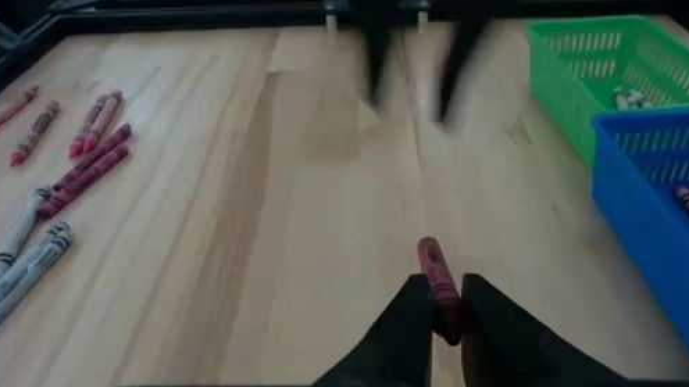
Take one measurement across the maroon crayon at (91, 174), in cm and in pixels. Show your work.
Real size ≈ 7.7 cm
Edges: (39, 217), (126, 148)
Size in pixels = √((126 − 39)² + (217 − 148)²) = 111 px
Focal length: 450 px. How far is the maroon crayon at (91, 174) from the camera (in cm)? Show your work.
Distance = focal length × real size / size in pixels = 450 × 7.7 / 111 = 31.2 cm
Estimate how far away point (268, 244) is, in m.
0.281
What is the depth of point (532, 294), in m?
0.253
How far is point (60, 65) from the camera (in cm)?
45.8
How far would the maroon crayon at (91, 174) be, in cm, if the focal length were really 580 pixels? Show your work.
Distance = focal length × real size / size in pixels = 580 × 7.7 / 111 = 40.2 cm
